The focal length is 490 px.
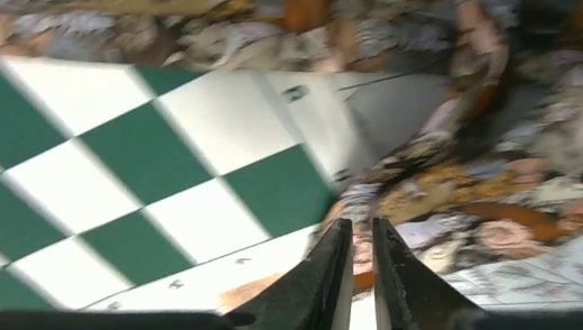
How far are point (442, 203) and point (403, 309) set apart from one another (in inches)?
3.46

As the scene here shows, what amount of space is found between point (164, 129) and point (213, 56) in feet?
0.135

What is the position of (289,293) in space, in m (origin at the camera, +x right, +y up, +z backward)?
(0.000, -0.023, -0.089)

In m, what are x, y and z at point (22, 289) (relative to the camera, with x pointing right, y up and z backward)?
(-0.123, -0.058, -0.244)

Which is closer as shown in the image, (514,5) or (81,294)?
(514,5)

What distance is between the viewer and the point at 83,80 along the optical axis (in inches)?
6.83

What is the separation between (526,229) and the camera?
0.172 metres

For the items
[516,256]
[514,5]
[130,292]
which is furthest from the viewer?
[130,292]

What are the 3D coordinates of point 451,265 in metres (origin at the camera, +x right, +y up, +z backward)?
(0.069, -0.043, -0.200)

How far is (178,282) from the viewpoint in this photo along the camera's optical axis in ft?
0.758

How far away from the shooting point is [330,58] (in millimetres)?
147

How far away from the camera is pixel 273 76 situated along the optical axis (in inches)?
6.46

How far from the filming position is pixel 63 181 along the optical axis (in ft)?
0.659

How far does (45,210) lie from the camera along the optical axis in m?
0.211

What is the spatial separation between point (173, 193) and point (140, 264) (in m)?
0.047

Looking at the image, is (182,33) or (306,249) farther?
(306,249)

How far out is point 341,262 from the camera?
0.113 meters

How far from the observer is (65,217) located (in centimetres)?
21.3

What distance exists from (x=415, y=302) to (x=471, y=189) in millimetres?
79

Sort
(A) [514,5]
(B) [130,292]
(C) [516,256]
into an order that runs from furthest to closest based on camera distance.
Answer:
(B) [130,292] → (C) [516,256] → (A) [514,5]

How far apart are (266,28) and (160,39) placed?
0.032 m

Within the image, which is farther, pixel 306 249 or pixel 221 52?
pixel 306 249

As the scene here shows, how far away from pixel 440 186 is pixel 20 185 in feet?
0.528
